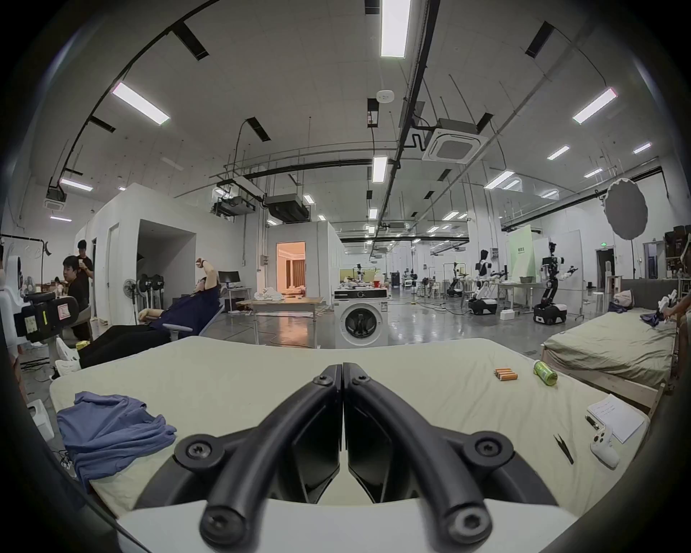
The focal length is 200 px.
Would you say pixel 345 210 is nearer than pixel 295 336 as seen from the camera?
No

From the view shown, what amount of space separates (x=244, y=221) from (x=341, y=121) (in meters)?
4.695

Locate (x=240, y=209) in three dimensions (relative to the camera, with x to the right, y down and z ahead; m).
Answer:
(-3.527, -2.263, 6.036)

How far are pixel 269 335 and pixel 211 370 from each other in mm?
2948

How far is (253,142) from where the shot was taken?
5.198m

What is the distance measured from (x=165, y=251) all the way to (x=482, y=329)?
8.434 m

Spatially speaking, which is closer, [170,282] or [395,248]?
[170,282]

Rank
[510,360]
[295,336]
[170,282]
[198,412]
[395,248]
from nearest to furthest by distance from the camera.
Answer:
1. [198,412]
2. [510,360]
3. [295,336]
4. [170,282]
5. [395,248]

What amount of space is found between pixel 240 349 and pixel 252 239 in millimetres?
6471

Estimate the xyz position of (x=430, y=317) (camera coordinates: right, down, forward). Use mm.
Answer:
(2022, 964, 4578)

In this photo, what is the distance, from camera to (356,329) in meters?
2.302

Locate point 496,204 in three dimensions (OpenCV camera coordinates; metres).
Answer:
(5.562, -2.676, 5.944)

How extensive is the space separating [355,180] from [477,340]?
8.571 metres

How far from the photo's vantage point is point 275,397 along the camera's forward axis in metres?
0.593

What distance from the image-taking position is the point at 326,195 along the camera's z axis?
915.3cm

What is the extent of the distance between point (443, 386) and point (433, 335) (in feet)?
9.169

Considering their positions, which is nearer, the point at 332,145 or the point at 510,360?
the point at 510,360

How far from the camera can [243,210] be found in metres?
6.174

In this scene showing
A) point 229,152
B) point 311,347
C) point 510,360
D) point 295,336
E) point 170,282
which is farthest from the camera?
point 229,152

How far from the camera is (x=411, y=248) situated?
845.8 cm

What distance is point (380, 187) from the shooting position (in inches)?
343.51

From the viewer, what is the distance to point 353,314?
7.505 ft

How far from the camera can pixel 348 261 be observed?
8755mm
